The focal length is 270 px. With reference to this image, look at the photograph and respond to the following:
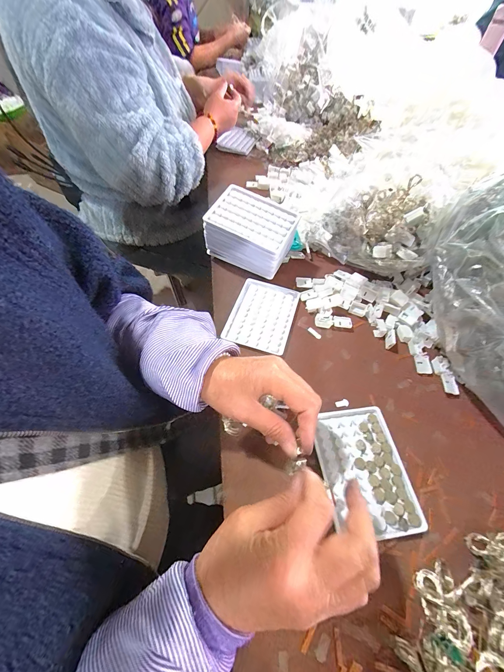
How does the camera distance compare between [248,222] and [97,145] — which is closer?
[248,222]

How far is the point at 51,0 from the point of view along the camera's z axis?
1.341 ft

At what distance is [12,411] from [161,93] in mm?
671

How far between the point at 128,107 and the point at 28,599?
2.210 ft

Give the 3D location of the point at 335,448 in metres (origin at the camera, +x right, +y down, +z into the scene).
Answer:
(0.098, 0.132, 0.312)

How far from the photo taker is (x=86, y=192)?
67.1 centimetres

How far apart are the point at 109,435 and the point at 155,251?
2.030 ft

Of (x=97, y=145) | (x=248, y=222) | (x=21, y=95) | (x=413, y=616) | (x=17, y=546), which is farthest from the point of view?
(x=21, y=95)

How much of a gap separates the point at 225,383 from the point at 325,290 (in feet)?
0.877

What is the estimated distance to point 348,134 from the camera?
27.53 inches

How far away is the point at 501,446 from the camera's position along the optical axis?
1.085ft

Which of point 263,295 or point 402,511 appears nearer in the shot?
point 402,511

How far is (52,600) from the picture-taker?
176mm

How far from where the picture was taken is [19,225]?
20.3cm

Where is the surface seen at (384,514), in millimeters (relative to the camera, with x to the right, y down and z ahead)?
(139, 186, 278)

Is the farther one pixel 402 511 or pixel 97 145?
pixel 97 145

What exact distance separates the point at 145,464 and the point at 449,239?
0.495m

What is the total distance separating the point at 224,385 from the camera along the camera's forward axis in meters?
0.257

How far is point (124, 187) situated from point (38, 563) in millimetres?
634

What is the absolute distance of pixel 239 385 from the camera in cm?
25.1

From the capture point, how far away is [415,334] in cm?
41.2

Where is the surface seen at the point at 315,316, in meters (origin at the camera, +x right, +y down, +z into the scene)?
(0.101, -0.032, 0.423)

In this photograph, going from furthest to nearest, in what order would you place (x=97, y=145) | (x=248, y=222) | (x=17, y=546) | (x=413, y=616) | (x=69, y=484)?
(x=97, y=145) → (x=248, y=222) → (x=413, y=616) → (x=69, y=484) → (x=17, y=546)
